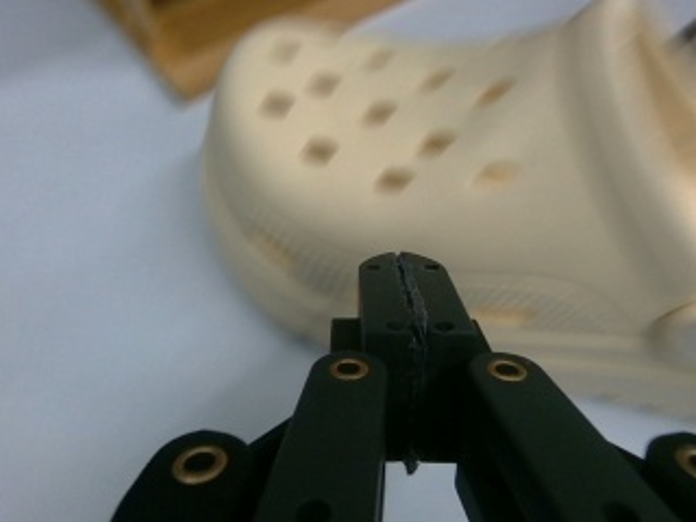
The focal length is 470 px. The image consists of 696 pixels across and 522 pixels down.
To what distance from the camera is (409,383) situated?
0.256 ft

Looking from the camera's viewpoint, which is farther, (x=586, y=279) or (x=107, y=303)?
(x=107, y=303)

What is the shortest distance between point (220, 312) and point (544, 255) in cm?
12.2

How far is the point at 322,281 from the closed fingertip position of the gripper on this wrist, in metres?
0.05

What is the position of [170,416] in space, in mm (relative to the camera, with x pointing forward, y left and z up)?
(169, 63, -55)

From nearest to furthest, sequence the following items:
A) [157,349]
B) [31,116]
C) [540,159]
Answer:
1. [540,159]
2. [157,349]
3. [31,116]

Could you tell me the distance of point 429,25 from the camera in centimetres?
28.0

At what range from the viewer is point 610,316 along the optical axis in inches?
5.42

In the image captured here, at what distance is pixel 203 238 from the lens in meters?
0.21

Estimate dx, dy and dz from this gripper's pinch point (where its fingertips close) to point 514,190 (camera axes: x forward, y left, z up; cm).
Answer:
(2.2, -3.6, 2.8)

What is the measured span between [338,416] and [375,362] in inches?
0.53

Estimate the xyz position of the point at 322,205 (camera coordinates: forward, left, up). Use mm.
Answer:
(145, 8, 17)

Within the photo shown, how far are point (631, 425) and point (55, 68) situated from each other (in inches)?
12.65

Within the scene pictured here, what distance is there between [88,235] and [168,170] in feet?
0.15

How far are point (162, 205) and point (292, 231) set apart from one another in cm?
9.3

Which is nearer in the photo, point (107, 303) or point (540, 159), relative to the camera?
point (540, 159)

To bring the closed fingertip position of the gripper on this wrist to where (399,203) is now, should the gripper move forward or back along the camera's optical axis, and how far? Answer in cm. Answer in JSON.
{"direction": "forward", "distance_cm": 2.9}

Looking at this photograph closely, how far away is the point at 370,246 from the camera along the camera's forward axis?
143 millimetres

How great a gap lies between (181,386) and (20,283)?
8.4cm

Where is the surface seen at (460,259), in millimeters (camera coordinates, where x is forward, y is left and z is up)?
(132, -32, 0)

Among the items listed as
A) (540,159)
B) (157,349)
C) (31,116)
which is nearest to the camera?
(540,159)

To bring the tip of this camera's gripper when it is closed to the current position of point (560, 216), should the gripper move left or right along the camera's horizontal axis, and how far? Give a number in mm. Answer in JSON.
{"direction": "right", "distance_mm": 48}

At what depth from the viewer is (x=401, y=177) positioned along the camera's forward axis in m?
0.15

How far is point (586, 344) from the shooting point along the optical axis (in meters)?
0.14

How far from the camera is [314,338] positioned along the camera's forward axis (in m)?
0.18

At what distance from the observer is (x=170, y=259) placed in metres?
0.20
